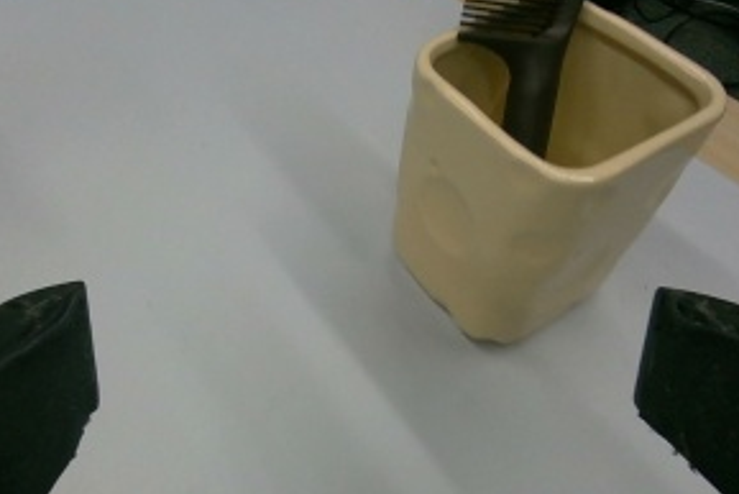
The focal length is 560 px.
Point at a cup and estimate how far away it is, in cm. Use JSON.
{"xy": [543, 203], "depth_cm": 16.7}
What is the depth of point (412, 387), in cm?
23.9
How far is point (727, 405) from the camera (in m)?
0.073
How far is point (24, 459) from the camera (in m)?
0.068
